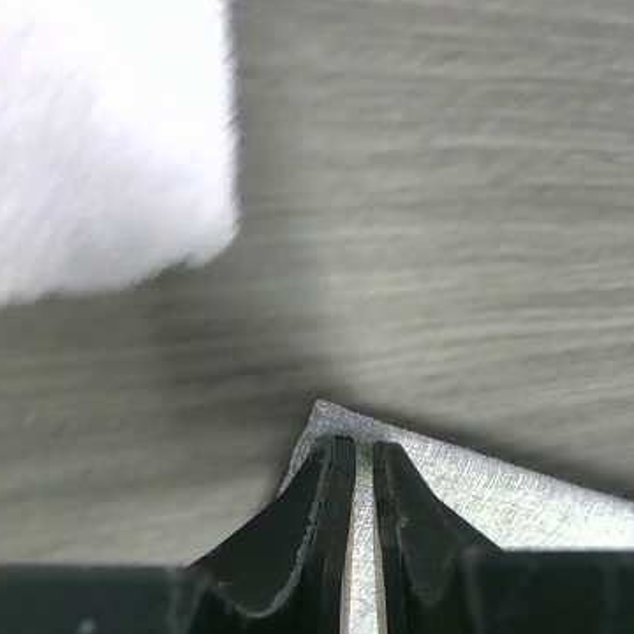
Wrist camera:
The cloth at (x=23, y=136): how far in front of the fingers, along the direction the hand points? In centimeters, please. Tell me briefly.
1.5 cm forward.
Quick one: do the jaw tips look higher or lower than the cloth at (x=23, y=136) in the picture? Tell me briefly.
In the picture, the jaw tips appear lower than the cloth at (x=23, y=136).
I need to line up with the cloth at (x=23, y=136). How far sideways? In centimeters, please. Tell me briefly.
5.1 cm to the left, approximately.
